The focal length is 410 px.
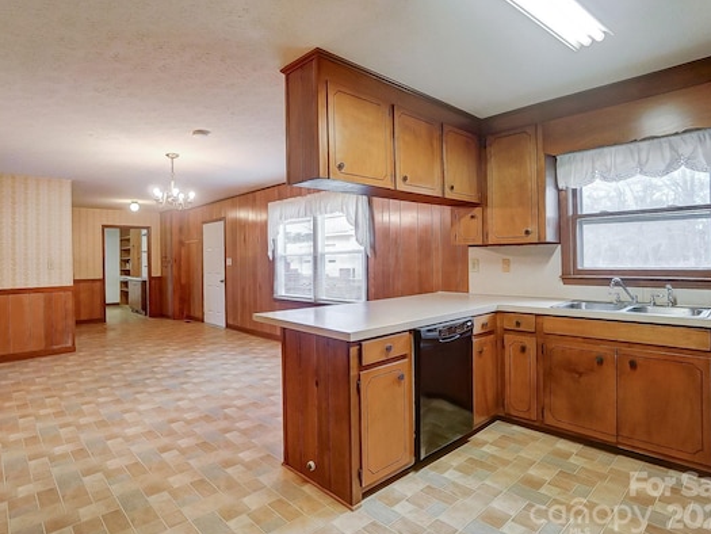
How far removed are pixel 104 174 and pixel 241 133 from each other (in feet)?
8.75

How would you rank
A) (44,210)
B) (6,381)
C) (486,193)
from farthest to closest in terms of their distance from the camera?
1. (44,210)
2. (6,381)
3. (486,193)

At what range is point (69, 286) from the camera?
5.52 meters

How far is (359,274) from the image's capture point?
15.7 ft

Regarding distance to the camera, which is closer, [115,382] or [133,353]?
[115,382]

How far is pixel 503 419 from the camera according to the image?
10.3 ft

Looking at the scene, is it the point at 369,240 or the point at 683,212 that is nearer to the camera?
the point at 683,212

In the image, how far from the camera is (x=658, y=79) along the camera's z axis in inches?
106

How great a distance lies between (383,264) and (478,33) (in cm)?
266

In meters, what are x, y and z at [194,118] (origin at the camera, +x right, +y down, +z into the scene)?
(-1.32, -1.21, 3.30)

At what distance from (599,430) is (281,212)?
4430 mm

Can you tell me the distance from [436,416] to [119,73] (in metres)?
2.84

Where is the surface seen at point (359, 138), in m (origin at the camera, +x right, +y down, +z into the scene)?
(0.02, -0.77, 2.48)

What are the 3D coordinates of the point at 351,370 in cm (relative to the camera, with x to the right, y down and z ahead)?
(-2, 50, 200)

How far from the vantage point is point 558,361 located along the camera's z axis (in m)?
2.81

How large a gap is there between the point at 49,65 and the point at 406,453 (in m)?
3.05

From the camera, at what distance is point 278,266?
606 cm

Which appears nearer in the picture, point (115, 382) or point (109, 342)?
point (115, 382)

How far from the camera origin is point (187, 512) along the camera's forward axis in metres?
1.99

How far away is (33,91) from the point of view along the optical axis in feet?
8.78

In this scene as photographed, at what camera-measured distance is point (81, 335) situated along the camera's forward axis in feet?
22.3

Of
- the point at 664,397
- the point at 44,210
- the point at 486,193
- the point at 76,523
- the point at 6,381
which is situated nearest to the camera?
the point at 76,523

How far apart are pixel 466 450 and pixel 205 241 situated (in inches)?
258
